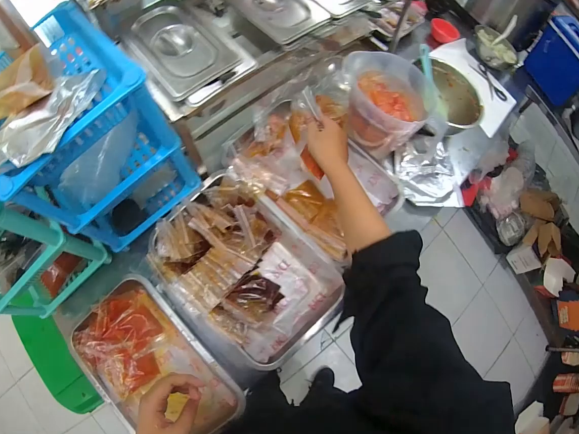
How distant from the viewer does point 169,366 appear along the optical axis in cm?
47.1

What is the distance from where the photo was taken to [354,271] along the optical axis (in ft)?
1.226

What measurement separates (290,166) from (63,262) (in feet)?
1.579

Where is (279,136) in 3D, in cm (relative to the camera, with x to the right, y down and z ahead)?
(-1.7, -15.6, 58.7)

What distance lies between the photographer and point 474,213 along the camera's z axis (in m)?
1.438

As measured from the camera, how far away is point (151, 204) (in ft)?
1.827

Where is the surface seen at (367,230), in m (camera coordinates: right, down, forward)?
(0.100, 0.017, 0.393)

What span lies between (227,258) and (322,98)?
0.404m

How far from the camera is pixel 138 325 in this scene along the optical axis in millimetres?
471

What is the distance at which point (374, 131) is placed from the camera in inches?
19.71

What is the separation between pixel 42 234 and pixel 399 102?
601 millimetres

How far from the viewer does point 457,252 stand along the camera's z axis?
1476mm

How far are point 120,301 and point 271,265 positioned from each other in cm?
27.8

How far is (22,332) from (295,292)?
0.793m

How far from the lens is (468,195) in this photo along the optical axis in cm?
138.9

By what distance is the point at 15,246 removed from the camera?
35.0cm

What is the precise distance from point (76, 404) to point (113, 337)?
0.401 metres

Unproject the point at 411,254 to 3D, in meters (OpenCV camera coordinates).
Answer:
(0.159, 0.046, 0.379)
